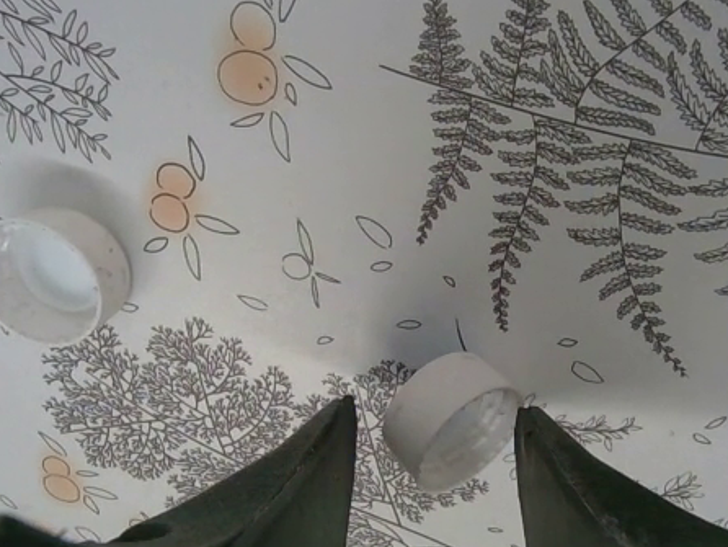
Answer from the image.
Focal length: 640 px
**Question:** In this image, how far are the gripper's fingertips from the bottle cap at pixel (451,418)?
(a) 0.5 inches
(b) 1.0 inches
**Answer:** a

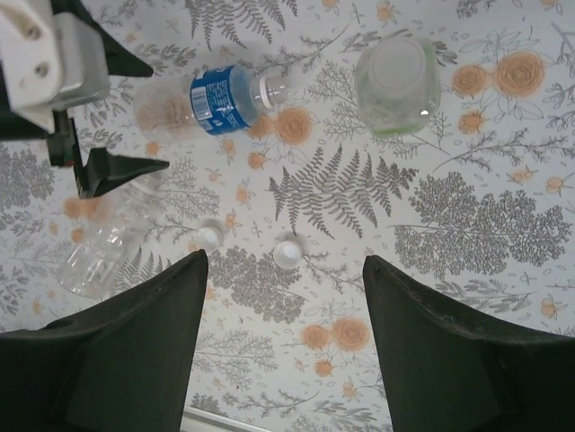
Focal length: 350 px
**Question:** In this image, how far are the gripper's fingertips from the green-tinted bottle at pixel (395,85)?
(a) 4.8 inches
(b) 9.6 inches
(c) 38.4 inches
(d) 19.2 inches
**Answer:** a

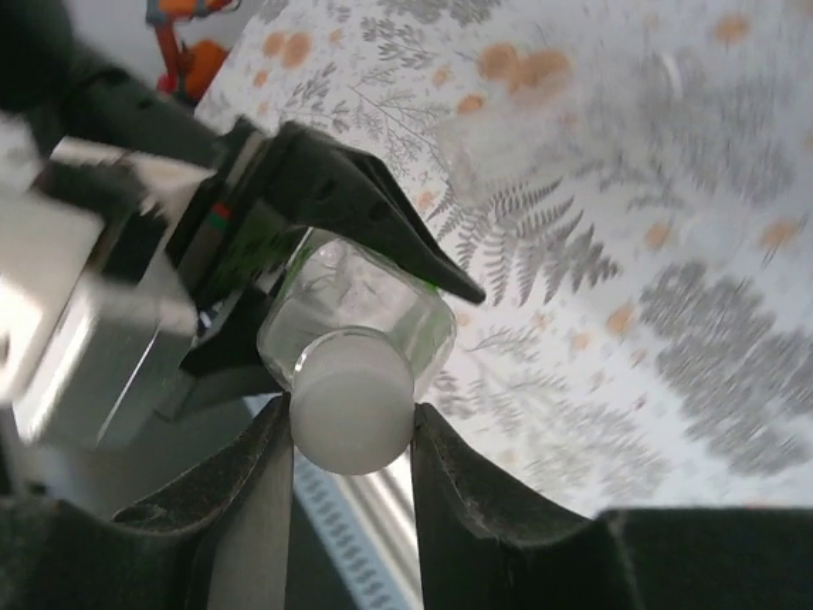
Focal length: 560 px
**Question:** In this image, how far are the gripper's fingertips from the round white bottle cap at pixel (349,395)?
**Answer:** 0.6 inches

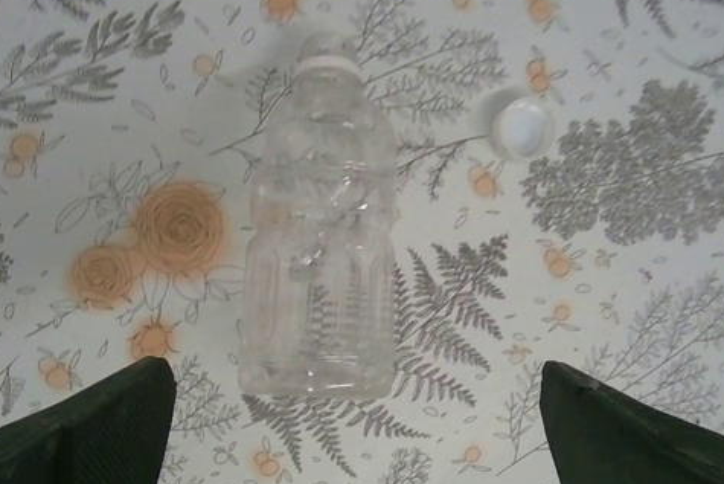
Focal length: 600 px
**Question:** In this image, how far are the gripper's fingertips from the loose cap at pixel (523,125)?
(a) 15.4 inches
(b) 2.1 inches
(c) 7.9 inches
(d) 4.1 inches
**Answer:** c

